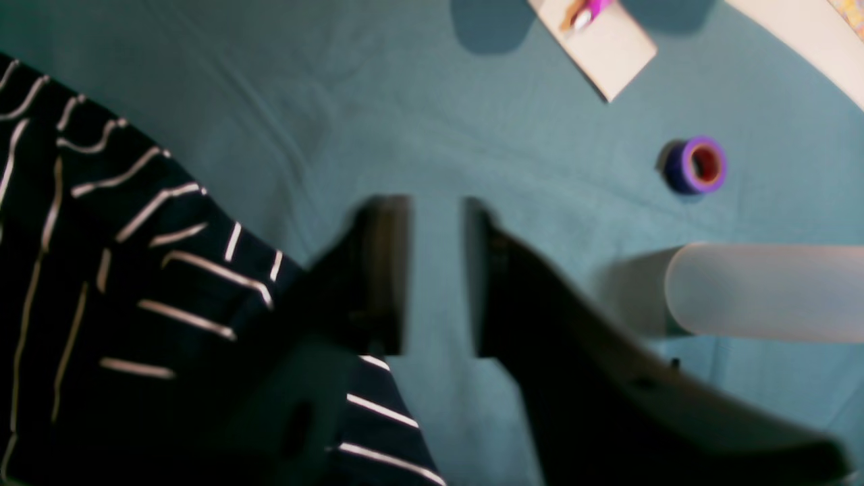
* **the purple tape roll located at <694, 171> grip opening (centimeters):** 6
* **depth reading for the purple tape roll located at <694, 171> (centimeters):** 33
